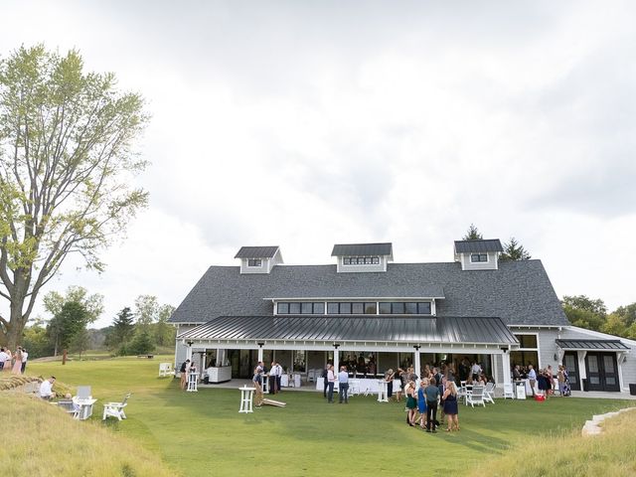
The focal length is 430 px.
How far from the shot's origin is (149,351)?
173 feet

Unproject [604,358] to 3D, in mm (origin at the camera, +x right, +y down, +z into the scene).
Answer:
(14637, 6114, 22031)

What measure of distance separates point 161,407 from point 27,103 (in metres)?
15.7

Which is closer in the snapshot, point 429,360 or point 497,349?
point 497,349

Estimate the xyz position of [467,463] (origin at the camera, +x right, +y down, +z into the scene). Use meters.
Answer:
(2.98, 4.49, 8.60)

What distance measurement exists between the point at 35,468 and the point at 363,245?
24363 millimetres

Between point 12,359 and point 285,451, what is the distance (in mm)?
16317

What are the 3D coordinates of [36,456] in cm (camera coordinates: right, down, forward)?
(-500, 387, 766)

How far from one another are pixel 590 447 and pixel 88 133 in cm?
2377

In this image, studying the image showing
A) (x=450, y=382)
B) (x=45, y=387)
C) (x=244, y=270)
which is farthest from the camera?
(x=244, y=270)

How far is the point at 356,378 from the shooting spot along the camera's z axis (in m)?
21.8

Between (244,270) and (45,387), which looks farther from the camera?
(244,270)

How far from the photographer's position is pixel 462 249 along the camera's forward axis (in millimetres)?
28312

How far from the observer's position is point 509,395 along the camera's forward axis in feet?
60.8

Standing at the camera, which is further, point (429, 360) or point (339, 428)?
point (429, 360)

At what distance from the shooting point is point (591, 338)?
22.1 m

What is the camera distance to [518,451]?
8.27 m

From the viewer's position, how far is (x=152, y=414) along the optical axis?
13922 millimetres

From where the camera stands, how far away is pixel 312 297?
83.7 ft

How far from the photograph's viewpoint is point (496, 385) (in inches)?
853

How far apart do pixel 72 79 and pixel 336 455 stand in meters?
21.0

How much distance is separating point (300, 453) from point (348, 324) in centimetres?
1412

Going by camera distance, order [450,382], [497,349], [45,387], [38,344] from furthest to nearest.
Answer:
[38,344] → [497,349] → [45,387] → [450,382]
